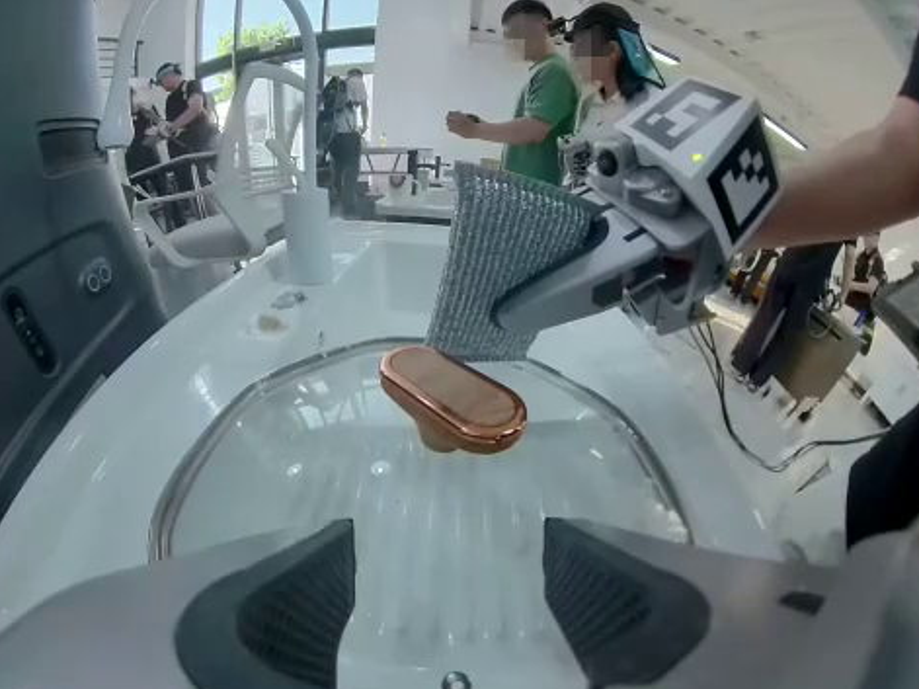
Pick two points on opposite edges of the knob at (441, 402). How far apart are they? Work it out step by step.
Real size ≈ 6.6 cm
Opposite edges: (379, 368), (515, 443)
Apparent size = sqrt((515 - 379)^2 + (443 - 368)^2) = 155 px
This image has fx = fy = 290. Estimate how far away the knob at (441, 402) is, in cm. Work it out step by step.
Depth = focal length * real size / apparent size = 290 * 6.6 / 155 = 12.3 cm
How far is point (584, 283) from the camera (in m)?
0.150
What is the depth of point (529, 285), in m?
0.167
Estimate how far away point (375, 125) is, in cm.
327.6
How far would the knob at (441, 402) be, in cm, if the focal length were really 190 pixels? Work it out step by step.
Depth = focal length * real size / apparent size = 190 * 6.6 / 155 = 8.1 cm
